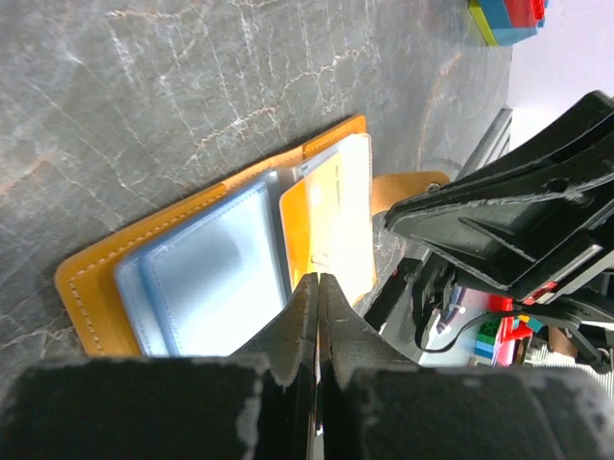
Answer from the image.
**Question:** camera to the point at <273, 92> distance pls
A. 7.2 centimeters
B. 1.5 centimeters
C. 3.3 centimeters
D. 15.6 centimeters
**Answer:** D. 15.6 centimeters

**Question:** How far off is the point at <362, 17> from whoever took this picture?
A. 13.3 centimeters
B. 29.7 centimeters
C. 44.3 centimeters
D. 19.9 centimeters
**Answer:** D. 19.9 centimeters

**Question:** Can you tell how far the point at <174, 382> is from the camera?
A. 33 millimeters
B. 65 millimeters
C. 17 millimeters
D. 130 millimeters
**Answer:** A. 33 millimeters

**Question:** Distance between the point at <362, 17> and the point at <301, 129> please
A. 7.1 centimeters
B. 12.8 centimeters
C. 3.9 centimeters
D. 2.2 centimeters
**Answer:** A. 7.1 centimeters

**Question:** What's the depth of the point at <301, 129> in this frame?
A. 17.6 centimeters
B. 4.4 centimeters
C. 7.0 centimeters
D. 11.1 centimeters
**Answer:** A. 17.6 centimeters

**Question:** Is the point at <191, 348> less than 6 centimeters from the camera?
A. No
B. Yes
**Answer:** A. No

